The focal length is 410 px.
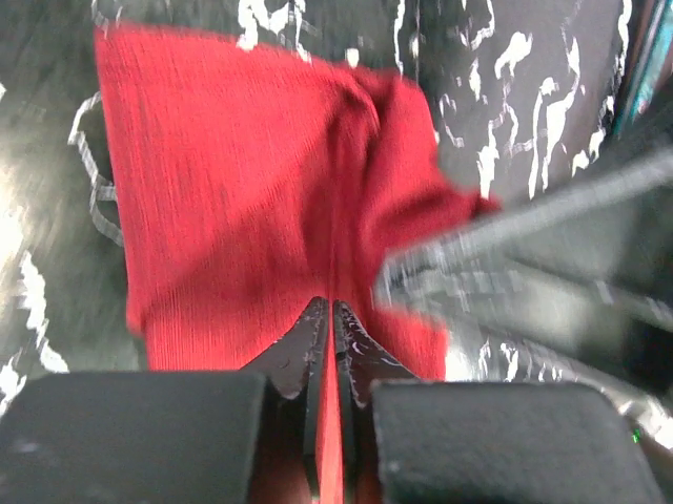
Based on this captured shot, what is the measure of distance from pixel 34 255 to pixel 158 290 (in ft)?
0.117

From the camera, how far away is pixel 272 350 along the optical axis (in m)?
0.095

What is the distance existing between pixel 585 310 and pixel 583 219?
0.97 inches

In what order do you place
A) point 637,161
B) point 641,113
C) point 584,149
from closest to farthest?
point 637,161 → point 641,113 → point 584,149

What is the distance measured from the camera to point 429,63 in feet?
0.511

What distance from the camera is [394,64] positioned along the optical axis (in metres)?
0.148

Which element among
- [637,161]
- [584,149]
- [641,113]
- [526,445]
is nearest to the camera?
[526,445]

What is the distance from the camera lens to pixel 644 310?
3.99 inches

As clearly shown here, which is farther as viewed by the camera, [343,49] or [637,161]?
[343,49]

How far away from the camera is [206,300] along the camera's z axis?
122 millimetres

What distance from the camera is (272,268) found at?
0.414 feet

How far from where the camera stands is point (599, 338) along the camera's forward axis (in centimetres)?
11.0

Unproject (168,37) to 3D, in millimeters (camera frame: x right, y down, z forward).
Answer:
(-46, -59, 109)

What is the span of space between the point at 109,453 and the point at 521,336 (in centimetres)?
10.8

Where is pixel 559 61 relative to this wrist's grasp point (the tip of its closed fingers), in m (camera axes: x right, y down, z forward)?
(0.106, -0.111, 0.041)

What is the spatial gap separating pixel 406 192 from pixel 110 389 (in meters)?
0.110

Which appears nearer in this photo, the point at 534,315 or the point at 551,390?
the point at 551,390

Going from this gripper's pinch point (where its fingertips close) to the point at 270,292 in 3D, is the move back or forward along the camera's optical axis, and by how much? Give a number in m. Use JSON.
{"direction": "back", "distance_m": 0.021}

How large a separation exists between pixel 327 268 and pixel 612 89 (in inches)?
7.77

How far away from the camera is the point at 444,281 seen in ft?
0.373

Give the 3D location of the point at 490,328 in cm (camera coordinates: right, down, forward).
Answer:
(4.3, 2.0, 11.4)

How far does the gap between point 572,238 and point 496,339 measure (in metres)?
0.034

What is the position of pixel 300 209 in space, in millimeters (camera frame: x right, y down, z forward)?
(-11, -14, 125)

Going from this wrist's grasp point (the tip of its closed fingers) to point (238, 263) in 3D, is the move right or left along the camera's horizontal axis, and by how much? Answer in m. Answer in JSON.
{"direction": "left", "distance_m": 0.027}

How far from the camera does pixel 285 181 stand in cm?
12.0

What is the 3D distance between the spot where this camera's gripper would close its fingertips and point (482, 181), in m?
0.099

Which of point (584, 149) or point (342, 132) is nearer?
point (342, 132)
